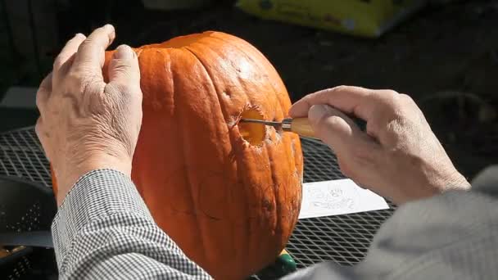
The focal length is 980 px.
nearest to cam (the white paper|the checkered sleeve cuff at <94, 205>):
The checkered sleeve cuff.
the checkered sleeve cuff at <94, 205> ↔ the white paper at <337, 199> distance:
56 cm.
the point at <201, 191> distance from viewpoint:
120 cm.
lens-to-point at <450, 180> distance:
107 cm.
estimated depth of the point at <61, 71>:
112 cm.
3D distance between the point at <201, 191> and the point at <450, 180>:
31 cm.
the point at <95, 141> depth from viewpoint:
106 cm.
